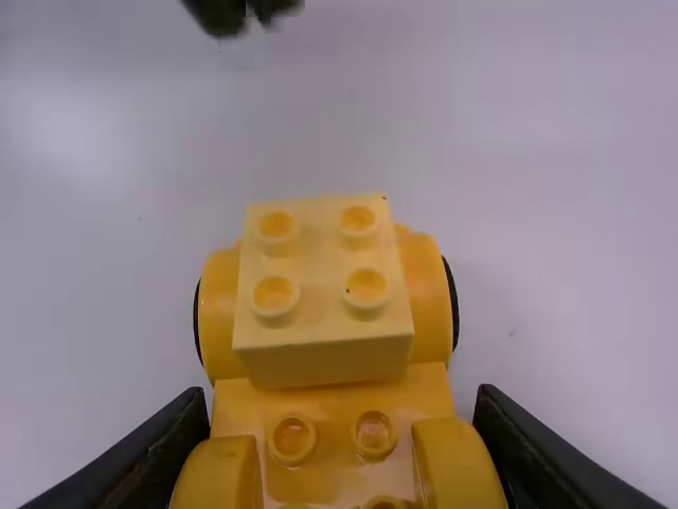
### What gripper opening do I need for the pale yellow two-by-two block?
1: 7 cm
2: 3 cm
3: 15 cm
2

